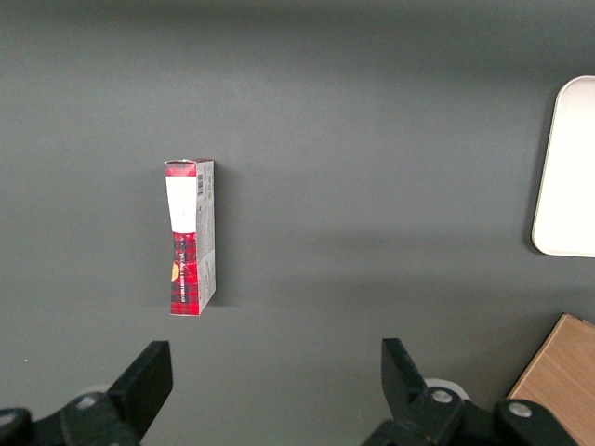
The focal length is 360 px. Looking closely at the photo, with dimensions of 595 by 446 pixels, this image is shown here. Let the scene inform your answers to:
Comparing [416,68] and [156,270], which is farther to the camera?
[156,270]

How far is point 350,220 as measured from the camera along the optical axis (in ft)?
1.788

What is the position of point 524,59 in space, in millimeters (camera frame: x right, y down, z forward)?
(313, -236, 499)

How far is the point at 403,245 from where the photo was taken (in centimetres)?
55.3

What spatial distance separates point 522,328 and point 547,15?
46.3 centimetres

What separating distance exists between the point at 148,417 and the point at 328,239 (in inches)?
17.44

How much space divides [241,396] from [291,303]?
0.187 metres

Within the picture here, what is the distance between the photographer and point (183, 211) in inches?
17.37

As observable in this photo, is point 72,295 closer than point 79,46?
No

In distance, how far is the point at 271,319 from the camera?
57.5 cm

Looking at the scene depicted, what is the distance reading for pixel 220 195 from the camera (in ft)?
1.761

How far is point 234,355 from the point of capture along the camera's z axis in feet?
1.928

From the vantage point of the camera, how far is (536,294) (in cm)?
57.1

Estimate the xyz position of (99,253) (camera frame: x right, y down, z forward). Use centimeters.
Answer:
(-30.8, 3.9, 55.2)

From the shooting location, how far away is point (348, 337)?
58.3cm

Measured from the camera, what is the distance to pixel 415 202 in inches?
21.22

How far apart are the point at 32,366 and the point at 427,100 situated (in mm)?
749

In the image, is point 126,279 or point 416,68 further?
point 126,279

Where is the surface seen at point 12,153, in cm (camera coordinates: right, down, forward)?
(-41.8, -10.8, 52.1)

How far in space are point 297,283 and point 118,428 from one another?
0.483 metres

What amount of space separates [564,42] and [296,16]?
372 millimetres
